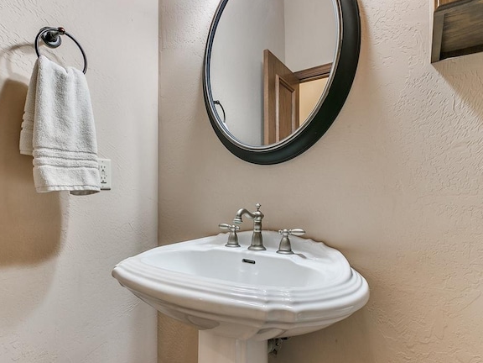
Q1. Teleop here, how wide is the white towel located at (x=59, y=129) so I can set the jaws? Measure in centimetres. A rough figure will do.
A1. I'd say 19 centimetres.

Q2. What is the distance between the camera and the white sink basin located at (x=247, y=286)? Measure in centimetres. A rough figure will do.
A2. Approximately 63 centimetres.

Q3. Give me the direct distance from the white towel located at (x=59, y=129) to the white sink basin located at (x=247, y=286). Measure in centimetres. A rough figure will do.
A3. ~65 centimetres

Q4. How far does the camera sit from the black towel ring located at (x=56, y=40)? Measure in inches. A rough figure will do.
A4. It's about 39 inches away.

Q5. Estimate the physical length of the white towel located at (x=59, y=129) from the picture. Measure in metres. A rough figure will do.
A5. Roughly 0.36 metres at its longest.

